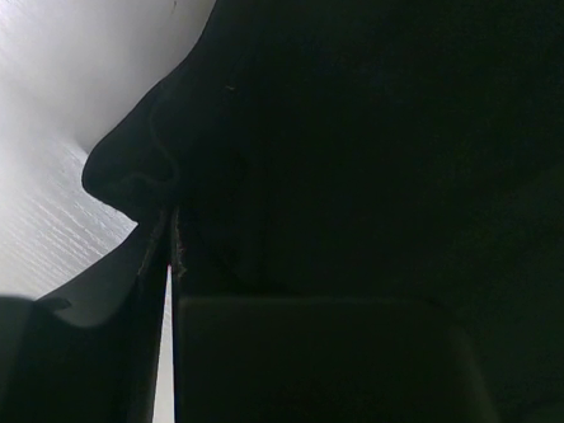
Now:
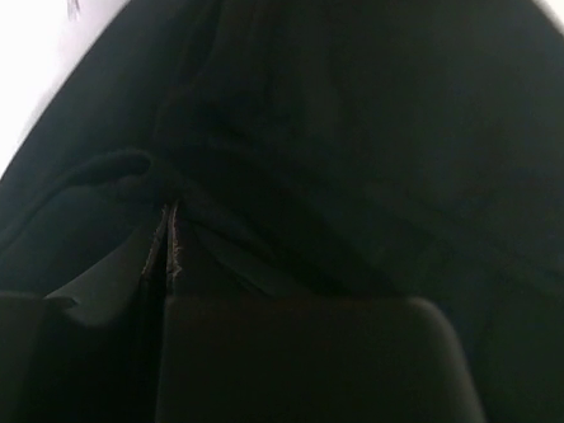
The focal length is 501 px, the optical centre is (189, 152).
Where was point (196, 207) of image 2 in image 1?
moved
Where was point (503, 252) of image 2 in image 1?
out of view
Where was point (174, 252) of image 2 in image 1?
on the gripper
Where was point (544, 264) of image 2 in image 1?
out of view
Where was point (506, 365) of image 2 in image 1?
out of view
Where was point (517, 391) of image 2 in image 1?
out of view
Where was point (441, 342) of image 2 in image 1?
on the gripper
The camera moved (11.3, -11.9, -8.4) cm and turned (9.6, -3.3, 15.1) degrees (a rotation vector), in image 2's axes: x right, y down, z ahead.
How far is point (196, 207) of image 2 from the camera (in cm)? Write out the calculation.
Match in image 1: it moved, so can't triangulate
Depth by eye ≈ 17.5 cm
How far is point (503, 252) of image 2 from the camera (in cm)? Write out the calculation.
Match in image 1: out of view, so can't triangulate
Depth by eye ≈ 19.6 cm
